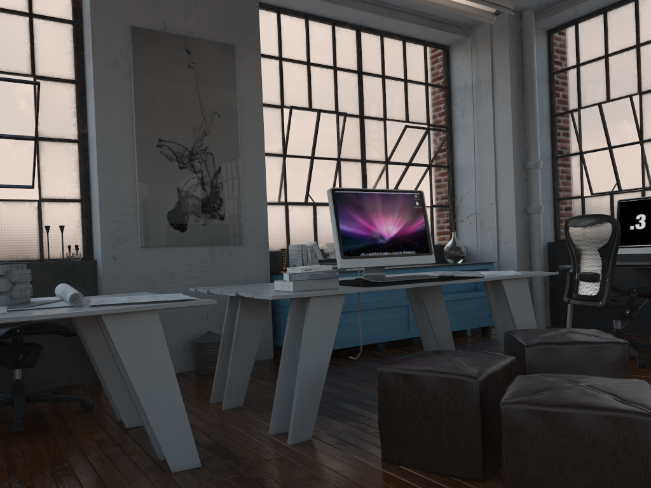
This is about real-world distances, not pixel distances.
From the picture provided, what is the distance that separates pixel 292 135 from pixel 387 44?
164cm

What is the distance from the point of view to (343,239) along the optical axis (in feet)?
10.6

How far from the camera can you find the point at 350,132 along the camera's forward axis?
567cm

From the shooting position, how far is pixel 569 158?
19.5ft

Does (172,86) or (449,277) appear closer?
(449,277)

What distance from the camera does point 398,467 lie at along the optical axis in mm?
2269

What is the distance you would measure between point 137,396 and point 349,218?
158 centimetres

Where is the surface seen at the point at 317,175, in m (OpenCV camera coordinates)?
(-0.08, -0.83, 5.52)

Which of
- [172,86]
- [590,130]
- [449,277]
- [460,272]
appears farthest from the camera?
[590,130]

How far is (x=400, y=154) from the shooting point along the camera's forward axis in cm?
591

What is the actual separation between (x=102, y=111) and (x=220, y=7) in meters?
1.34

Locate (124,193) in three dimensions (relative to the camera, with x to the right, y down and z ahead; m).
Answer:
(-1.48, -0.49, 4.15)

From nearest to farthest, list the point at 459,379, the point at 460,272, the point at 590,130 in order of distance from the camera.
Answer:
the point at 459,379, the point at 460,272, the point at 590,130

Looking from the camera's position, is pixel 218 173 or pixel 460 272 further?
pixel 218 173

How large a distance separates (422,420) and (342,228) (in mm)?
1352

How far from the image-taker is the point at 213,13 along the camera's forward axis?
4548mm

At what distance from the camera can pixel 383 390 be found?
91.3 inches

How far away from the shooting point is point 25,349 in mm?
3126

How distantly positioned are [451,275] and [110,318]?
197cm

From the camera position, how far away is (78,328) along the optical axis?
2.97m

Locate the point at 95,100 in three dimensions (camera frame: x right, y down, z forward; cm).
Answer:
(-165, -115, 405)

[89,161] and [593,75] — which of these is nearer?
[89,161]

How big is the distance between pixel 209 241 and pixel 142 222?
1.79ft
